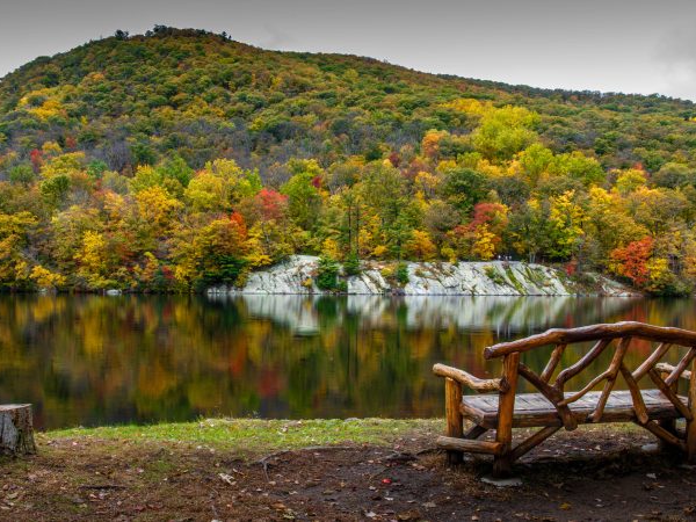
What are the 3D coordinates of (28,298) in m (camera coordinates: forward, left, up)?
(60.72, 31.70, -3.74)

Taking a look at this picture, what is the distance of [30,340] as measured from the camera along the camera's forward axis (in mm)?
30900

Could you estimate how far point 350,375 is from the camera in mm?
23190

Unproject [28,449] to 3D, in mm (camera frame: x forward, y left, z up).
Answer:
(7402, 3865, -2279)

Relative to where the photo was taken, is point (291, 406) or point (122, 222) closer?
point (291, 406)

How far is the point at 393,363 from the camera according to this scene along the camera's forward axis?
84.5 ft

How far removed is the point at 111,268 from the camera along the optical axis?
71.3 metres

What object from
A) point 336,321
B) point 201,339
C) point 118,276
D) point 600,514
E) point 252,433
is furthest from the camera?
point 118,276

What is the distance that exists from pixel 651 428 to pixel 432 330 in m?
30.2

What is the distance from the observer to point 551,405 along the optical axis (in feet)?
24.0

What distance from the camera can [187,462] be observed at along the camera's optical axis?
7.77 metres

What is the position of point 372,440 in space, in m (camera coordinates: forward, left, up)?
(9.59, -0.38, -2.75)

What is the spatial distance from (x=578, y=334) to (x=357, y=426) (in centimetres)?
586

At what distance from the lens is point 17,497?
20.4ft

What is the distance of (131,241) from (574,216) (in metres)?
54.8

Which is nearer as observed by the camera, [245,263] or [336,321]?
[336,321]

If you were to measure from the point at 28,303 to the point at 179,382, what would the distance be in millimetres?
39888

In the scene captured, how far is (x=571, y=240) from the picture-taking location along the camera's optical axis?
256 feet

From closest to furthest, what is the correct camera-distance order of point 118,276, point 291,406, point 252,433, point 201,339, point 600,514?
point 600,514 → point 252,433 → point 291,406 → point 201,339 → point 118,276

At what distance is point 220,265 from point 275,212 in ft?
32.6

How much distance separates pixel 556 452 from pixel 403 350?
20842mm

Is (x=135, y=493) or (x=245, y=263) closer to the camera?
(x=135, y=493)

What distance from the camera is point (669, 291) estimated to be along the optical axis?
76.9m
